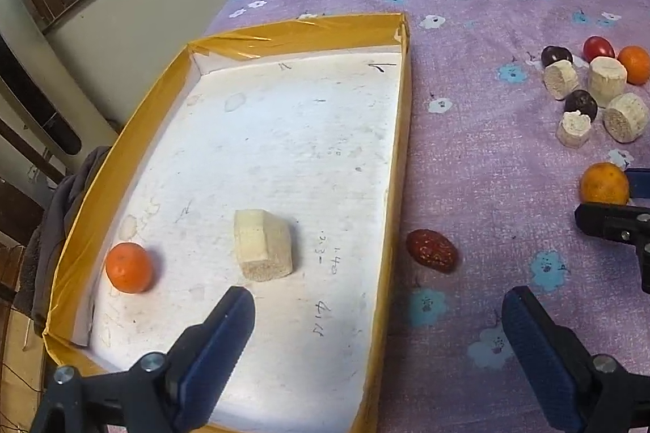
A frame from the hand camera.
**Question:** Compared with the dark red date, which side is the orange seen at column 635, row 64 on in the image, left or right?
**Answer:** right

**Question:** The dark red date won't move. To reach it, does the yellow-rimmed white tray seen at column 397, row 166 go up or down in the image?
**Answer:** down

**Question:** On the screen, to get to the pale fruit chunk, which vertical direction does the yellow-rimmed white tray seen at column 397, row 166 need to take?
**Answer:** down

